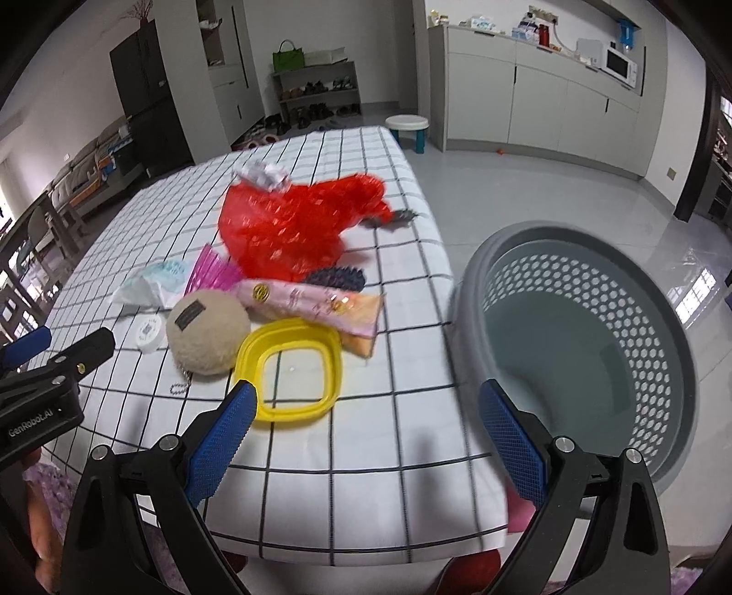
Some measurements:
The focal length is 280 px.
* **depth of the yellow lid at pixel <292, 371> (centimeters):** 18.4
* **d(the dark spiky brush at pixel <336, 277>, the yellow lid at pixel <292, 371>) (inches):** 3.2
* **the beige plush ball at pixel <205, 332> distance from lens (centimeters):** 16.5
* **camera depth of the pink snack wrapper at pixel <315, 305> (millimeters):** 184
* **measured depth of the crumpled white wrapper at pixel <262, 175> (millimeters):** 191
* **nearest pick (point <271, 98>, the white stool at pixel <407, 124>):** white stool at pixel <407, 124>
